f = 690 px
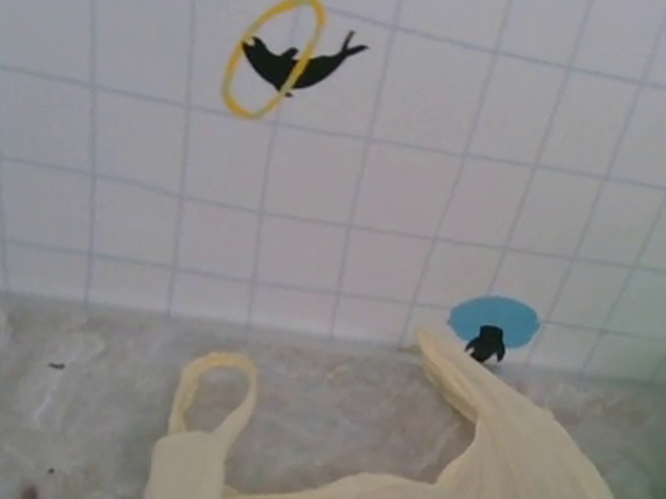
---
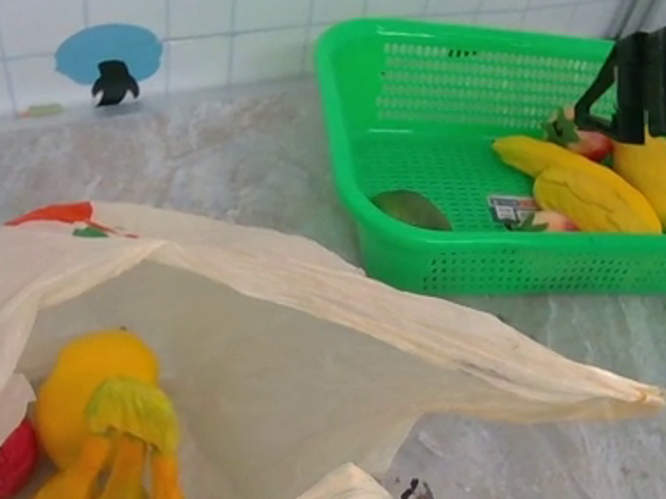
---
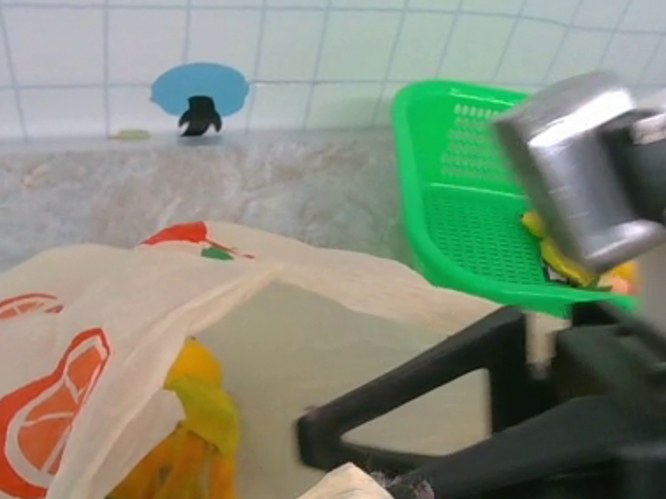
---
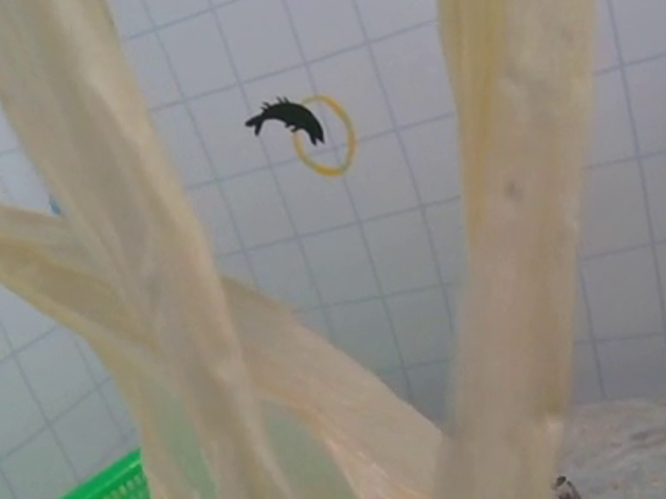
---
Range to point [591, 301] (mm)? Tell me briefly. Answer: Roughly 670 mm from the viewpoint.
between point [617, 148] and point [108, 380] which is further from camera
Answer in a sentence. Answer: That would be point [108, 380].
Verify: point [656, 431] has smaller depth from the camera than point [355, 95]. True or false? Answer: True.
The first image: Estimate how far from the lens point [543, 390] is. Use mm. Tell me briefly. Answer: Around 622 mm.
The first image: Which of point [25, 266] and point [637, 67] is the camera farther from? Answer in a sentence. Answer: Point [25, 266] is deeper.
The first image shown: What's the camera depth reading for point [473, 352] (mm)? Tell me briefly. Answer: 678 mm, roughly.
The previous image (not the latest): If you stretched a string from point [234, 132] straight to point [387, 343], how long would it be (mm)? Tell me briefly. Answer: Close to 477 mm.
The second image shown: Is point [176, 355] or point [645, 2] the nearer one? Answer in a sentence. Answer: Point [176, 355] is nearer the lens.
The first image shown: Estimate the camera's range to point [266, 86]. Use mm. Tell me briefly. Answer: Approximately 556 mm.
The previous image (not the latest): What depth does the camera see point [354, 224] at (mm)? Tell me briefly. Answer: Close to 615 mm.
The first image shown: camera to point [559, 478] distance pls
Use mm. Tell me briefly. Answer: Around 502 mm.
